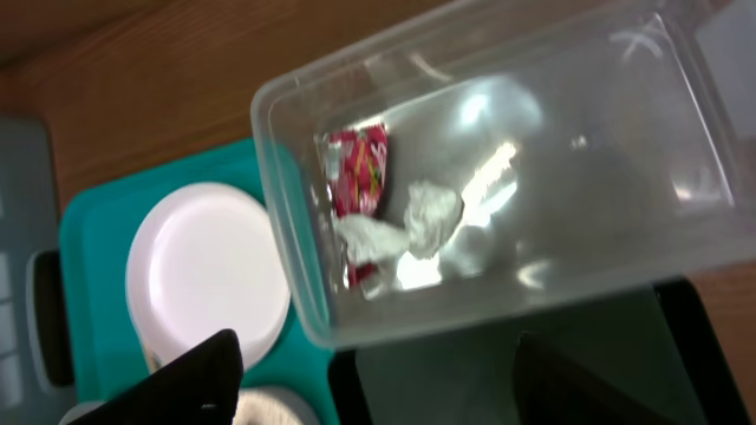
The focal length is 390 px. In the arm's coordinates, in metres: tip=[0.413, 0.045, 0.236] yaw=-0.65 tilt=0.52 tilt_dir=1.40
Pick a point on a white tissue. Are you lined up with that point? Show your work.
White tissue: at (379, 242)
Spot straight below the gripper: (447, 261)
Gap right in the image: about -0.047 m
Gap up in the image: about 0.017 m
Image right, in the arm's axes = (cos(yaw), sin(yaw)) = (cos(-0.65), sin(-0.65)) = (0.796, -0.605)
Image up, in the arm's axes = (-sin(yaw), cos(yaw)) = (0.605, 0.796)
Move = gap right * image right + gap up * image up = -0.047 * (0.796, -0.605) + 0.017 * (0.605, 0.796) = (-0.027, 0.042) m
Goal = tip + move = (0.413, 0.045) + (-0.027, 0.042) = (0.386, 0.087) m
Length of the move = sqrt((-0.027)^2 + 0.042^2) = 0.050 m
Lined up (within 0.02 m)? 0.050 >= 0.02, so no
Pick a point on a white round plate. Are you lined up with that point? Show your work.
White round plate: at (206, 279)
Spot straight below the gripper: (447, 261)
Gap right in the image: about -0.237 m
Gap up in the image: about -0.026 m
Image right, in the arm's axes = (cos(yaw), sin(yaw)) = (cos(-0.65), sin(-0.65)) = (0.796, -0.605)
Image up, in the arm's axes = (-sin(yaw), cos(yaw)) = (0.605, 0.796)
Move = gap right * image right + gap up * image up = -0.237 * (0.796, -0.605) + (-0.026) * (0.605, 0.796) = (-0.204, 0.123) m
Goal = tip + move = (0.413, 0.045) + (-0.204, 0.123) = (0.209, 0.168) m
Length of the move = sqrt((-0.204)^2 + 0.123^2) = 0.238 m
Lined up (within 0.02 m)? 0.238 >= 0.02, so no
